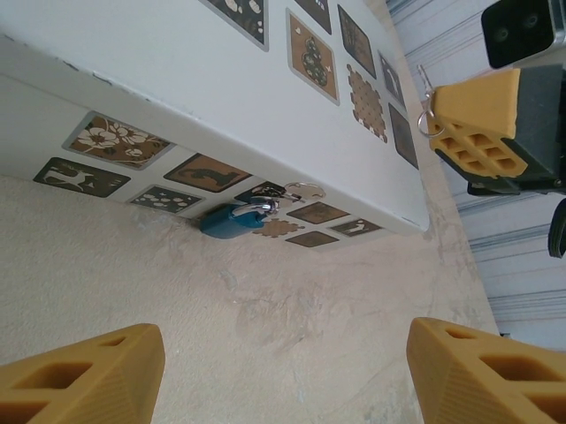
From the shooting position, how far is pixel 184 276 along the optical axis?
179mm

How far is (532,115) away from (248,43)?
14.5 cm

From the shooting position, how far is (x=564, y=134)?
18.5 cm

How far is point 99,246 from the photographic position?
0.152 meters

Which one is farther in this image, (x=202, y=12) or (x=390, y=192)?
(x=390, y=192)

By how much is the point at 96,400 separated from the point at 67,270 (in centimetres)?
9.4

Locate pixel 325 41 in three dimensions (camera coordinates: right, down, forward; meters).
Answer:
(0.024, -0.091, 0.184)

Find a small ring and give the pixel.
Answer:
[419, 124]

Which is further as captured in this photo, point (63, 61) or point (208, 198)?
point (208, 198)

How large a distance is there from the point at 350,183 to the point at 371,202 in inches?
0.80

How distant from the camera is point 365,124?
0.637 feet

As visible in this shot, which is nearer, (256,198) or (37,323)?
(37,323)

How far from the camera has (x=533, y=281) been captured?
622 millimetres

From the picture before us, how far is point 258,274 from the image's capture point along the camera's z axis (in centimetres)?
21.8

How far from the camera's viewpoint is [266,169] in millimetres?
132

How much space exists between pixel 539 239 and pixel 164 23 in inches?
28.43

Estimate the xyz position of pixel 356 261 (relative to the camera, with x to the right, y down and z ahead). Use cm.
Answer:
(7.0, 4.6, 31.1)

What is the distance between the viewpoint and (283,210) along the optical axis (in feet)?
0.614

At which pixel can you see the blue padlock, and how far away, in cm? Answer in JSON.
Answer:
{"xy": [232, 222], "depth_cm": 17.4}
